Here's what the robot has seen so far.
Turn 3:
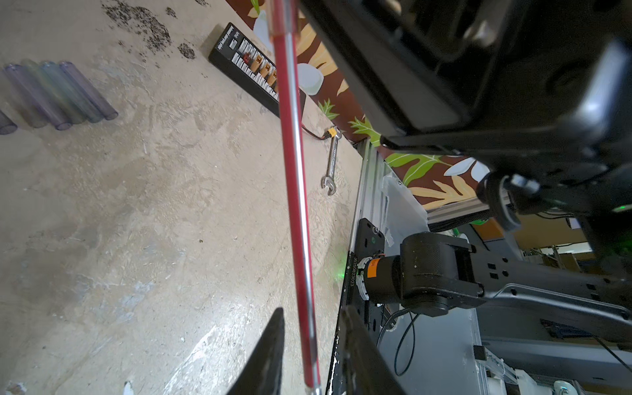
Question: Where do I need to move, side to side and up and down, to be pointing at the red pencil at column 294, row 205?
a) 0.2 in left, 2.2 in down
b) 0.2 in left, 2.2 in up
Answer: b

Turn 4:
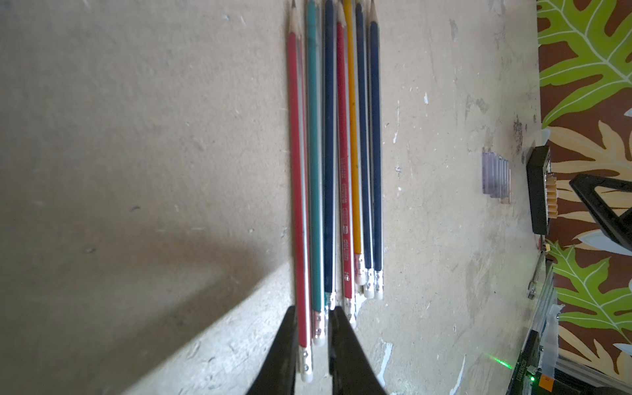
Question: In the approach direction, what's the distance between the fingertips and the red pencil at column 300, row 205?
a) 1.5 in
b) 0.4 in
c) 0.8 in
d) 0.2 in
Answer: a

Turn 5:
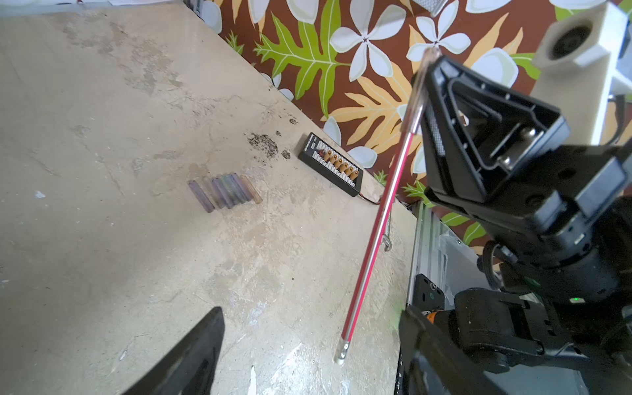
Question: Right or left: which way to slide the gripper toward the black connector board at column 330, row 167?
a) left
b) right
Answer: b

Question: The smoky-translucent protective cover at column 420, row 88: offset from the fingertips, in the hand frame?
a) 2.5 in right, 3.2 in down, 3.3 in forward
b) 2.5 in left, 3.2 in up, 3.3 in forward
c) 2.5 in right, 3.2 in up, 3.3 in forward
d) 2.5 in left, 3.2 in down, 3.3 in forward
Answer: c

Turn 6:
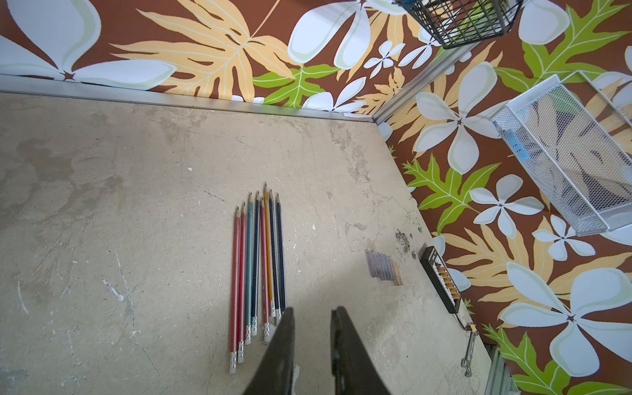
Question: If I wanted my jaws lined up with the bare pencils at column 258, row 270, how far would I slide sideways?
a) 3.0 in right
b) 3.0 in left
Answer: b

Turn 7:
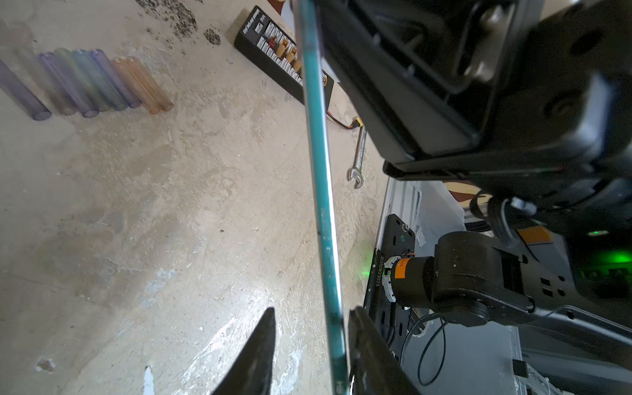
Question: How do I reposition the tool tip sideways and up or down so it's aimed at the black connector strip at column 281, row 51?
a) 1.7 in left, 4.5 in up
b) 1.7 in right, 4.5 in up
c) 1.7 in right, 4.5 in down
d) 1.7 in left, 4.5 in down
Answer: a

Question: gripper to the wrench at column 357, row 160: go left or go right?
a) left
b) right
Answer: b

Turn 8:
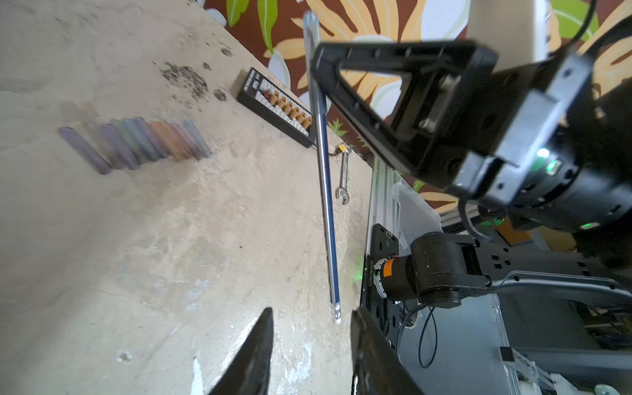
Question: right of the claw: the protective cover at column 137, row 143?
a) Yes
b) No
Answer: b

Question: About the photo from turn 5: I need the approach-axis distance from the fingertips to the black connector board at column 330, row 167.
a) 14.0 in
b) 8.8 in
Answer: a

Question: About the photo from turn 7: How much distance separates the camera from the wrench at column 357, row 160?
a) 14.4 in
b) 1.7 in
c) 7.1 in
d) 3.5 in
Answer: a

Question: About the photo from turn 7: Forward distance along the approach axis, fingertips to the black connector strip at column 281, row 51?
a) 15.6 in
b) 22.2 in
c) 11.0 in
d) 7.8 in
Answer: c

